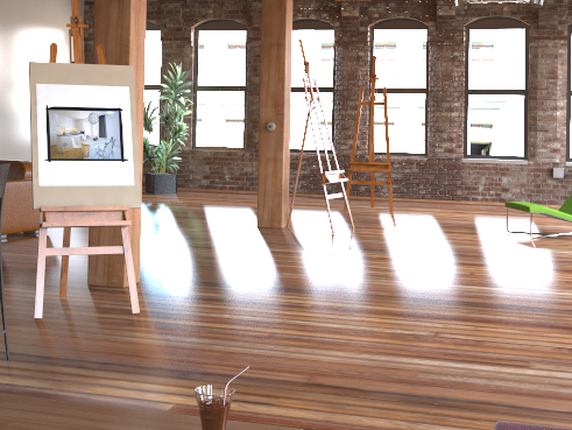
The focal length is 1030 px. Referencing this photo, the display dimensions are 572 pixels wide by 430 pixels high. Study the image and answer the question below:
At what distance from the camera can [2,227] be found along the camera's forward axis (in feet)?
32.5

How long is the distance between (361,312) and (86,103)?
2.23 meters

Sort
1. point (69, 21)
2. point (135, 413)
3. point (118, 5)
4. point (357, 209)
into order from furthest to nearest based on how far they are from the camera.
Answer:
point (69, 21), point (357, 209), point (118, 5), point (135, 413)

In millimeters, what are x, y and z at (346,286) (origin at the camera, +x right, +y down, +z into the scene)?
(445, 520, 7849)

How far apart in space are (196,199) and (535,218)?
4800 millimetres

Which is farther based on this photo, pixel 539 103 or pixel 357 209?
pixel 539 103

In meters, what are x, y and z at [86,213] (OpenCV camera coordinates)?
(-1.25, -0.01, 6.45)

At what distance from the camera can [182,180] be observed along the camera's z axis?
56.0 feet

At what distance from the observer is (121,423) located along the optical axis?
2.36 metres

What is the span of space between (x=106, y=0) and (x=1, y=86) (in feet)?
26.3

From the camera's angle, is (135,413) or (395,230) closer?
(135,413)

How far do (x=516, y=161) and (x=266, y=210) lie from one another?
215 inches

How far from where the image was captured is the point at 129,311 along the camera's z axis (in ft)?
21.5

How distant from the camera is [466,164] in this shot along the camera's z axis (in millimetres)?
15890

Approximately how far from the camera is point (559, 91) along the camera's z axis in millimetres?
15469

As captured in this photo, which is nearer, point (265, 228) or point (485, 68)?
point (265, 228)

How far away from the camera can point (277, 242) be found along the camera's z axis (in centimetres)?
1036

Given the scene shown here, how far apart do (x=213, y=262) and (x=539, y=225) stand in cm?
550

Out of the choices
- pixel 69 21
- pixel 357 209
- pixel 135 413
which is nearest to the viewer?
pixel 135 413

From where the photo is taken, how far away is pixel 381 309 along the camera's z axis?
274 inches

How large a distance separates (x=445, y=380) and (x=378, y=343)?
2.68ft

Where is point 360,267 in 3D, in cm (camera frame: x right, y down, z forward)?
(62, 43, 884)

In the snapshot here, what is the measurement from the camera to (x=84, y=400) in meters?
4.55
